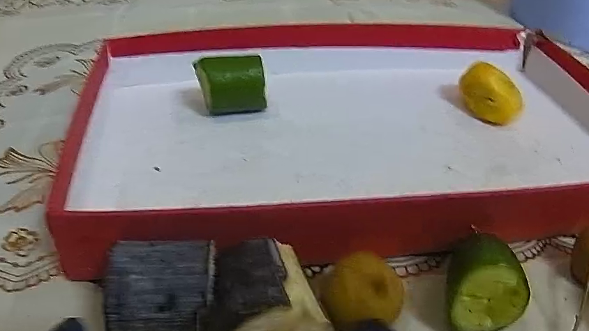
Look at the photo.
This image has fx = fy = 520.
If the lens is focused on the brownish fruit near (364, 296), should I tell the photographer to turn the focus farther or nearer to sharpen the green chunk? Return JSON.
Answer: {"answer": "farther"}
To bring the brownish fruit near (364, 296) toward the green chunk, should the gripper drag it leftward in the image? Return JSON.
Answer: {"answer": "yes"}
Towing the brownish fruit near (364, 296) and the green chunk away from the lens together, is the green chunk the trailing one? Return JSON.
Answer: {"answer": "no"}
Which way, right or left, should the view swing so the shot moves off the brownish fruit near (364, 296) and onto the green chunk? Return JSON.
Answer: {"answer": "left"}
